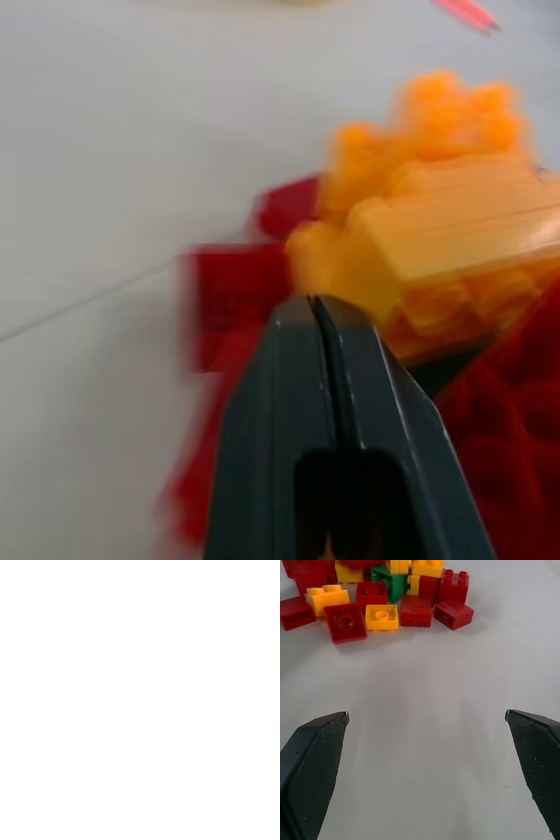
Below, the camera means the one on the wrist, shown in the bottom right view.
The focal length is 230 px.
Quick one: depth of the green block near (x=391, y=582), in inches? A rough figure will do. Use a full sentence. The distance from the camera to the green block near (x=391, y=582) is 10in.
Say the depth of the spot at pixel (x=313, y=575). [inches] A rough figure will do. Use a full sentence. The spot at pixel (x=313, y=575) appears at a camera distance of 9in.
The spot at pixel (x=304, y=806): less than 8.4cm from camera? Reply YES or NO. YES
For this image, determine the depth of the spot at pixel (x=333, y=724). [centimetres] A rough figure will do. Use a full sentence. The z-distance from the camera to the spot at pixel (x=333, y=724) is 9cm.
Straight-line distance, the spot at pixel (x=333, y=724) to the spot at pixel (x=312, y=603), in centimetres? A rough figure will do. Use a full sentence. Measured point to point, the spot at pixel (x=333, y=724) and the spot at pixel (x=312, y=603) are 17cm apart.
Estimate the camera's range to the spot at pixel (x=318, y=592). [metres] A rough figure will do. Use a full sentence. The distance between the lens and the spot at pixel (x=318, y=592) is 0.21m.
